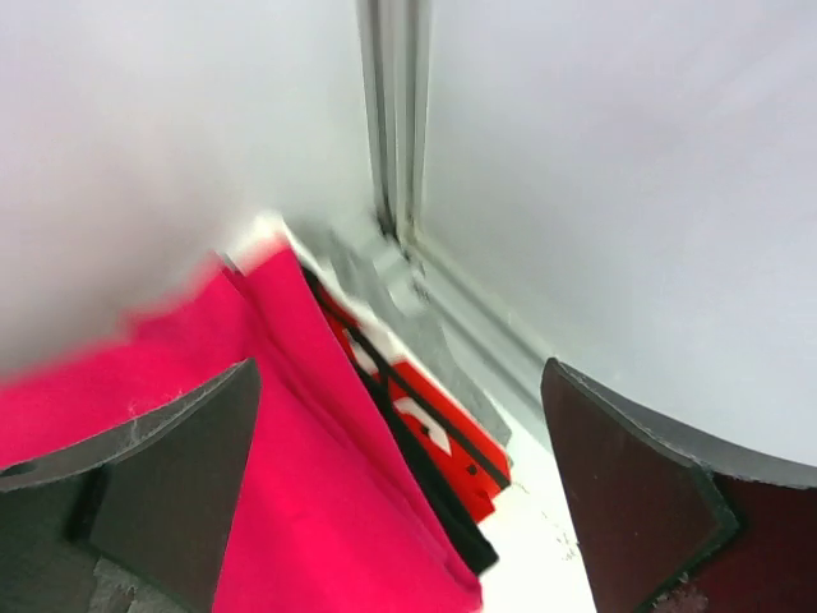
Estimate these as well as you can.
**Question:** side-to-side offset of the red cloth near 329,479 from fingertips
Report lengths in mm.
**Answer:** Left: 37 mm.

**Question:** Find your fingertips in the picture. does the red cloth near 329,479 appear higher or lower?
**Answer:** Lower.

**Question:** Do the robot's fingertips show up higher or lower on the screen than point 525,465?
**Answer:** Higher.

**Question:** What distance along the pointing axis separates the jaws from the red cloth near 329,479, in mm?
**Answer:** 19 mm.

